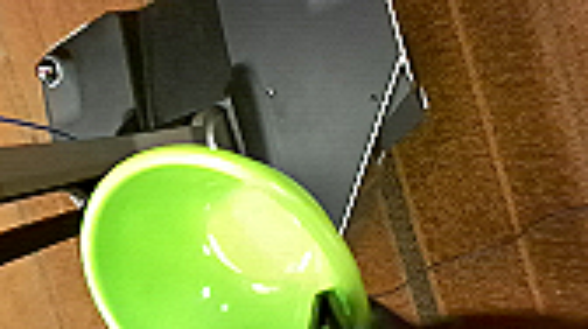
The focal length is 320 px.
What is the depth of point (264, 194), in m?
0.14
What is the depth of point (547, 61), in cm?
58.8
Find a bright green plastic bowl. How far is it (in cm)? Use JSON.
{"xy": [215, 250], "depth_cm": 16.5}
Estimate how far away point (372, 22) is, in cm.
38.4
